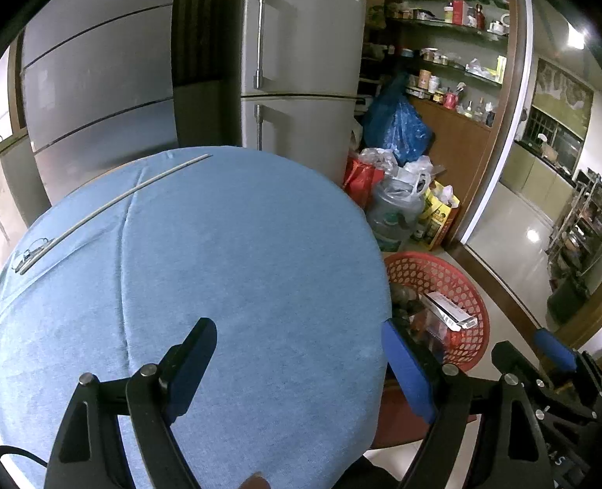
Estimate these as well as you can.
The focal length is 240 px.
point (489,288) vs point (444,272) depth delta = 0.676 meters.
point (448,174) vs the table located at (239,262) depth delta = 0.839 meters.
depth reading for the thin pale rod located at (112,205) = 0.396 meters.
point (375,220) distance from viewpoint = 1.083 meters.
point (475,210) depth = 1.174 meters.
more remote of point (356,240) and point (451,409) = Point (356,240).
